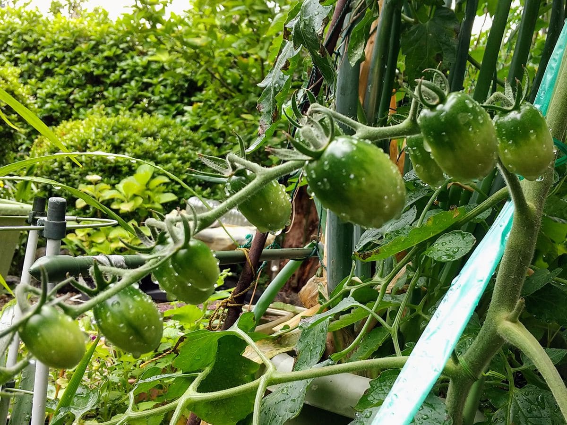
The green tomato at column 357, row 182 is approximately 2.8 cm in width.
The distance from the camera to the green tomato at column 357, row 182 is 25.4 cm.
The actual length of the cluster of green tomatoes at column 336, row 189 is close to 20.7 cm.
Between the cluster of green tomatoes at column 336, row 189 and the serrated green leaf at column 413, row 235, the more distant from the lens is the serrated green leaf.
